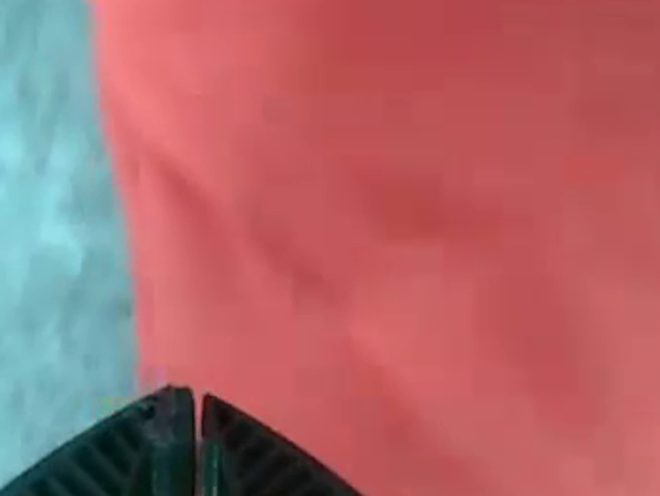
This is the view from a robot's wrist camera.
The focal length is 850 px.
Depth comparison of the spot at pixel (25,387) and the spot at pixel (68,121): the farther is the spot at pixel (25,387).
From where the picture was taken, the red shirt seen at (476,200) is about sixteen centimetres away.
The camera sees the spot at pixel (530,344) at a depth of eighteen centimetres.
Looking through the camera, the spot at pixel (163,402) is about thirteen centimetres away.
